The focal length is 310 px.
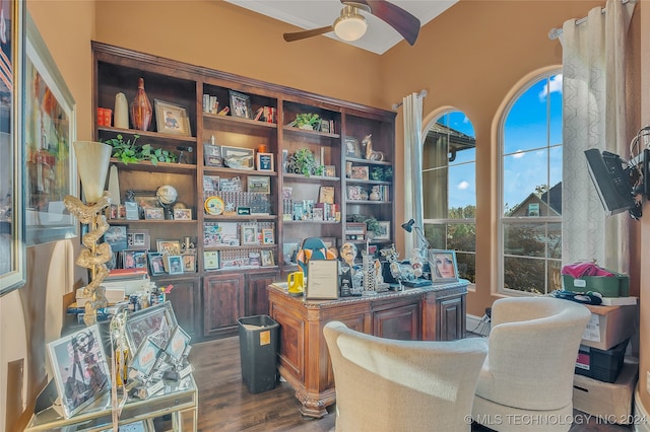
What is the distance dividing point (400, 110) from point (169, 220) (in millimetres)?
3569

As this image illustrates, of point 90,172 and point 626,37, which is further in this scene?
point 626,37

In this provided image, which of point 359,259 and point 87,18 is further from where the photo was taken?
point 359,259

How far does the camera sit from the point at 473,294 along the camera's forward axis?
12.2 ft

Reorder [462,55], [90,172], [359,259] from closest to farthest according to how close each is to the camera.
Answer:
[90,172] → [462,55] → [359,259]

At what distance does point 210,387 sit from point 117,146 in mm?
2434

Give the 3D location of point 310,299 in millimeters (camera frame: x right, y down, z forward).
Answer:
(-99, 566, 2123)

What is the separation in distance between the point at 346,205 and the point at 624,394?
3.38 meters

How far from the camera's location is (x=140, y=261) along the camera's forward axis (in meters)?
3.28

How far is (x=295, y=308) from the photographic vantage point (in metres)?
2.21

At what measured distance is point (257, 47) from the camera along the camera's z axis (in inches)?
160

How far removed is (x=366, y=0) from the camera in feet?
7.36

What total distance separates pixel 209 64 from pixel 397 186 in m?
3.04

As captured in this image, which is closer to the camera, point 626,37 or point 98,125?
point 626,37

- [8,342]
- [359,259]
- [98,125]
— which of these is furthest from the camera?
[359,259]

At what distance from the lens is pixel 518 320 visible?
2062 mm

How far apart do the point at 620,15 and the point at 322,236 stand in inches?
144

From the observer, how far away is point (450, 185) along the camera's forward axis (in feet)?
13.7

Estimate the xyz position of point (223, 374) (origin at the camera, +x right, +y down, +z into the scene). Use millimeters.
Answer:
(-857, 1348, 2668)

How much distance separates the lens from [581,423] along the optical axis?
203 cm

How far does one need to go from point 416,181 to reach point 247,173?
88.8 inches

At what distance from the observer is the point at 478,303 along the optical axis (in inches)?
144

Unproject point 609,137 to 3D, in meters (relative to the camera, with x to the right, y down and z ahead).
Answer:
(2.28, -0.63, 2.51)
